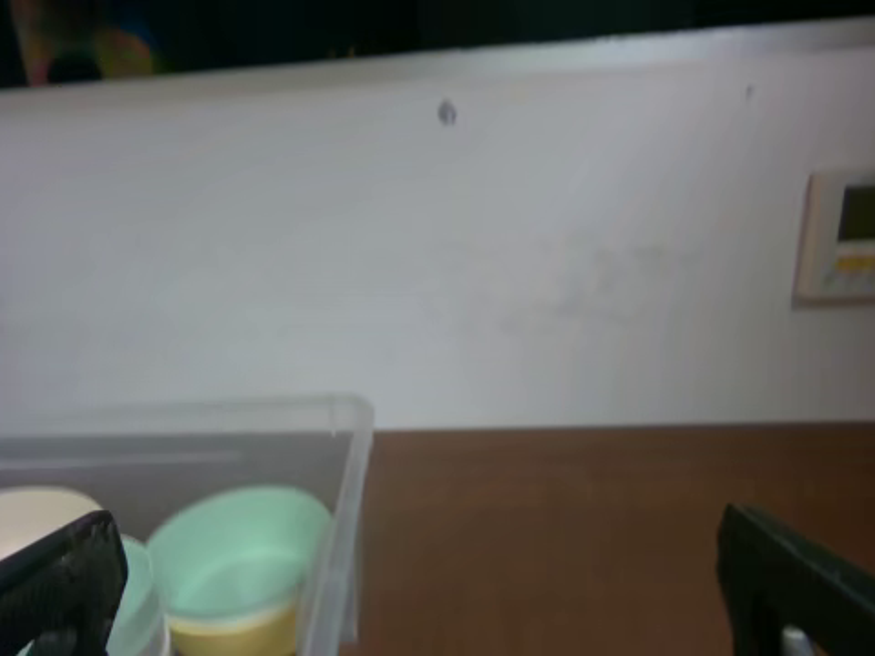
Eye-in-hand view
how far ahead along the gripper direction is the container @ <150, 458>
0.276 metres
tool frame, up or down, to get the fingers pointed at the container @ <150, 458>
down
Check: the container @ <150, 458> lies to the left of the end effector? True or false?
true
